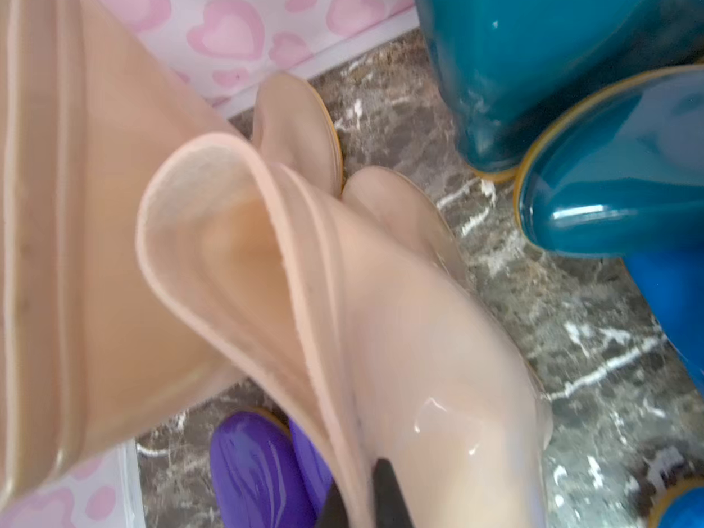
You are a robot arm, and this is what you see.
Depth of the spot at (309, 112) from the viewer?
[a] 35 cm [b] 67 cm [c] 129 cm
[a] 35 cm
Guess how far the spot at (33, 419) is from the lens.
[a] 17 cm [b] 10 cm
[b] 10 cm
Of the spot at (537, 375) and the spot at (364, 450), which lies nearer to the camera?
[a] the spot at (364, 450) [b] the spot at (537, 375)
[a] the spot at (364, 450)
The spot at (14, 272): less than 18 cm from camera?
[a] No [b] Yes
[b] Yes
